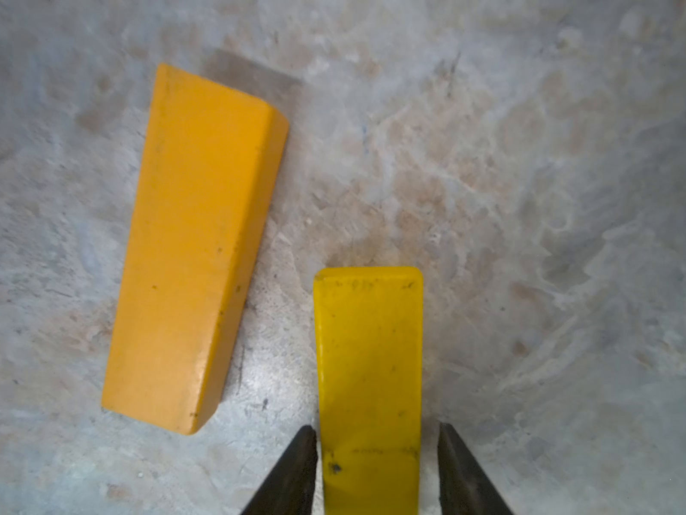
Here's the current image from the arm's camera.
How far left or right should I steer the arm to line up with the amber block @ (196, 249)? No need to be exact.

left 5 cm

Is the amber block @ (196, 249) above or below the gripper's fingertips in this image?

above

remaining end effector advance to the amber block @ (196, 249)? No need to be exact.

about 1 cm

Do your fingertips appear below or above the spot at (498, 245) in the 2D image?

below

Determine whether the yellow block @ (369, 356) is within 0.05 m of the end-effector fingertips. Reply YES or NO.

YES

